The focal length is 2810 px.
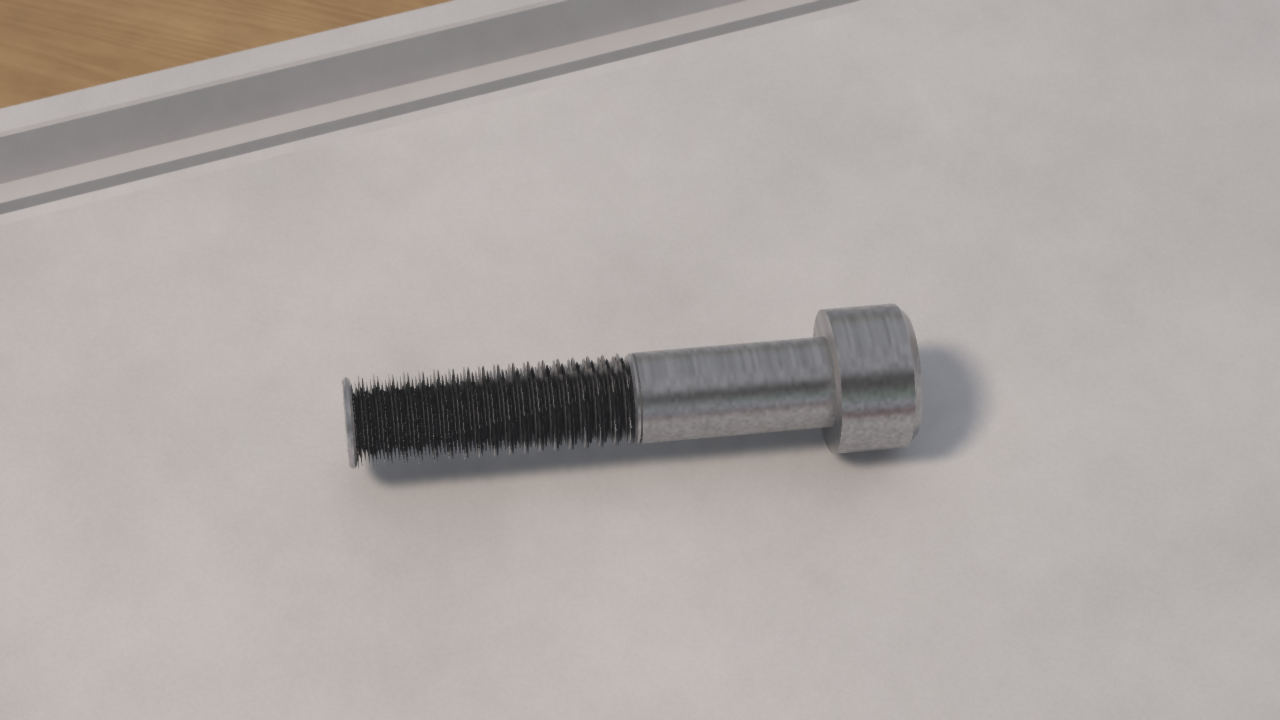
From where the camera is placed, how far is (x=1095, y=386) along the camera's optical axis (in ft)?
2.043

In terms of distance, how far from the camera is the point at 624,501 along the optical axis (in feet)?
1.956

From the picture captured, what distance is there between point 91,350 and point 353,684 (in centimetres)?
10.8

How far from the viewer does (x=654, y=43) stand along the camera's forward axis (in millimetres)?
906

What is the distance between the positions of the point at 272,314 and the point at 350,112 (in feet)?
0.848

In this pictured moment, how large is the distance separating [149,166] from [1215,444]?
1.239 ft

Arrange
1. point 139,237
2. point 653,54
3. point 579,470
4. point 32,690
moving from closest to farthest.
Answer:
point 32,690 < point 579,470 < point 139,237 < point 653,54

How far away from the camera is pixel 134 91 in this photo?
852 mm

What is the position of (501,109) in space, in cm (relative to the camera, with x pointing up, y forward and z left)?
(6.0, 67.5, 3.3)

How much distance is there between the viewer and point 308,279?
0.636m

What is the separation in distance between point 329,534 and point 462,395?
0.132 feet

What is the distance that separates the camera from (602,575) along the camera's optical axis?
22.96 inches

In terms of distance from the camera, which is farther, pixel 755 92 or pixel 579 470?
pixel 755 92

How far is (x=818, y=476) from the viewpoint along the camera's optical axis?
60.3cm

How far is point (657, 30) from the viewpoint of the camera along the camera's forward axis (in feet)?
2.980

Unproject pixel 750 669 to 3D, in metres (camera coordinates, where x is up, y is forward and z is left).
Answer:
(-0.063, 0.569, -0.022)

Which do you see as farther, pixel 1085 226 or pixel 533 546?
pixel 1085 226
